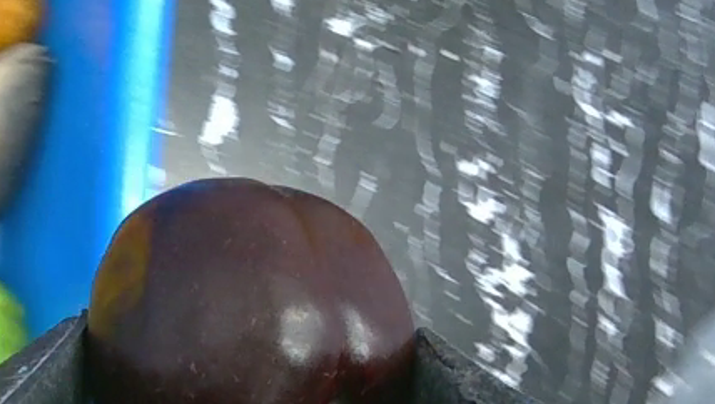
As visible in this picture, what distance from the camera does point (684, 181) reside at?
0.61 metres

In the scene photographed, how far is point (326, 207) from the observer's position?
133 mm

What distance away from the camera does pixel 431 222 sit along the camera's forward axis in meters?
0.47

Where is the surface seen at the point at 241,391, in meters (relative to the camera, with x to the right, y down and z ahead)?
(-0.018, 0.029, 0.108)

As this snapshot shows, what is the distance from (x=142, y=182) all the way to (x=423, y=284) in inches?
10.07

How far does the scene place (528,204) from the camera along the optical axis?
0.52 metres

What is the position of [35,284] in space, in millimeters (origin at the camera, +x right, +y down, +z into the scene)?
(-135, 35, 287)

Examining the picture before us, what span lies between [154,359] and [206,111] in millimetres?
290

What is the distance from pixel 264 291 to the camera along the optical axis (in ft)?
0.37

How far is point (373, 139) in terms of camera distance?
44.6 centimetres

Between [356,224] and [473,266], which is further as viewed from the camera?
[473,266]

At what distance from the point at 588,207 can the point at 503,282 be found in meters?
0.10

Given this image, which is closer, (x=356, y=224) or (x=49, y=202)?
(x=356, y=224)

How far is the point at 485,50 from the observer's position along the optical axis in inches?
19.65

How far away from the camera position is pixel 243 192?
5.01 inches

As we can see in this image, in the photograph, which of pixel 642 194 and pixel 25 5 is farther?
pixel 642 194

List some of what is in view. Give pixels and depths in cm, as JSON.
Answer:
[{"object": "blue bin", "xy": [141, 30], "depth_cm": 24.2}, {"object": "dark brown round fruit", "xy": [251, 339], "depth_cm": 11.0}]

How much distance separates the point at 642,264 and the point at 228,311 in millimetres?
521
